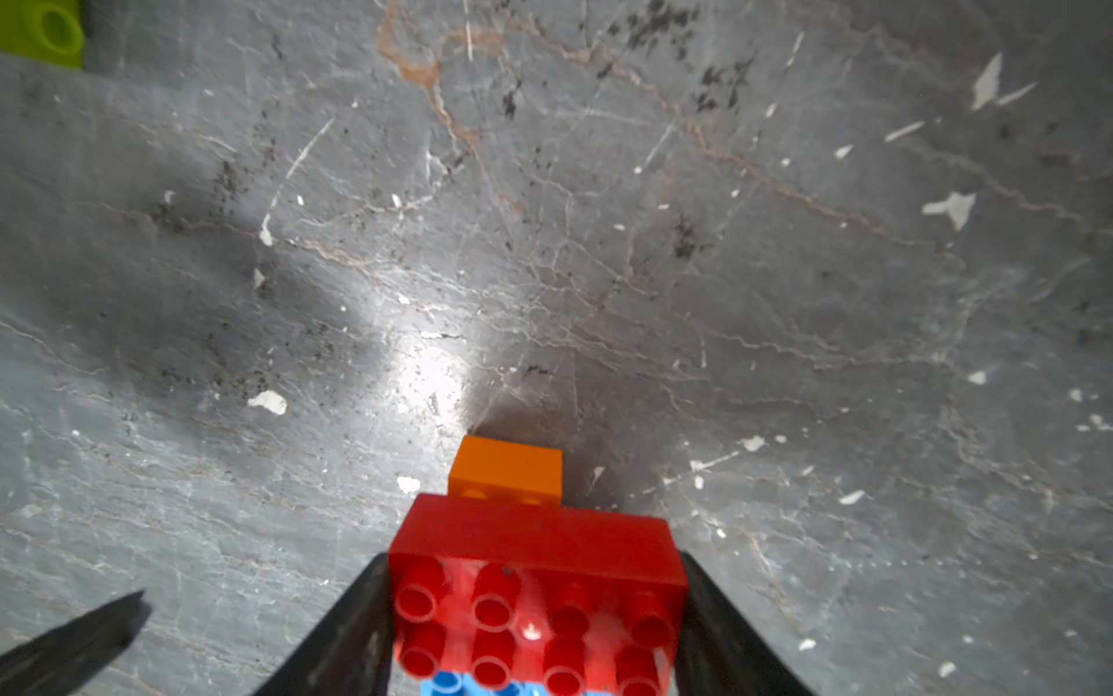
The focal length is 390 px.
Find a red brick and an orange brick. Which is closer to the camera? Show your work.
Red brick: at (535, 591), depth ≈ 8.3 cm
Orange brick: at (506, 471), depth ≈ 10.9 cm
Comparison: 8.3 < 10.9
Answer: red brick
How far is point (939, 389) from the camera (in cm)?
10.9
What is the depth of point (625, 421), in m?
0.120
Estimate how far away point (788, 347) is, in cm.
10.9
